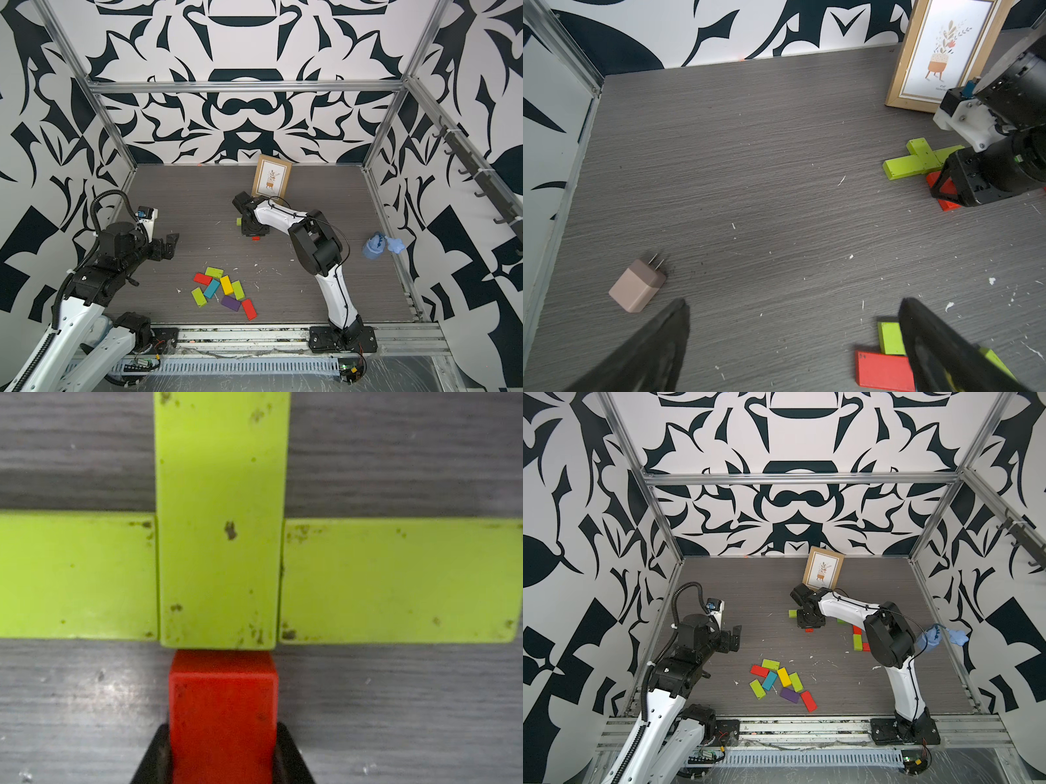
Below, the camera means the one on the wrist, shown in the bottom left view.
Question: Up or down relative to the camera picture to get the arm pointing at the red block at (x=224, y=705)?
Answer: up

